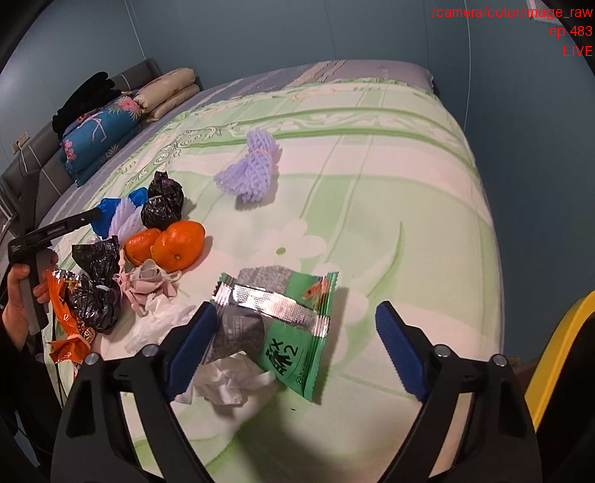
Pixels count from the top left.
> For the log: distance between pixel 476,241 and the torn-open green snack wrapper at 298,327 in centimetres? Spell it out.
seventeen centimetres
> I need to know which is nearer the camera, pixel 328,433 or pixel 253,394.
pixel 328,433
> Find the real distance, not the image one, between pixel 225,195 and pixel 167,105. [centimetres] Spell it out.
one hundred sixty-four centimetres
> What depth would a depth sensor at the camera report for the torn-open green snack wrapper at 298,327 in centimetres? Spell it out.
eleven centimetres
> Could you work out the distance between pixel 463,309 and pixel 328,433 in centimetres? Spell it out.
twelve centimetres
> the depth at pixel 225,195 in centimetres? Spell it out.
twenty-eight centimetres
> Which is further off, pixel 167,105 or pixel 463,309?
pixel 167,105
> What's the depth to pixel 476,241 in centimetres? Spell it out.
fifteen centimetres
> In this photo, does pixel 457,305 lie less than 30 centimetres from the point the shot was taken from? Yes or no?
yes
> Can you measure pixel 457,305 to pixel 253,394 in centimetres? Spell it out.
fifteen centimetres
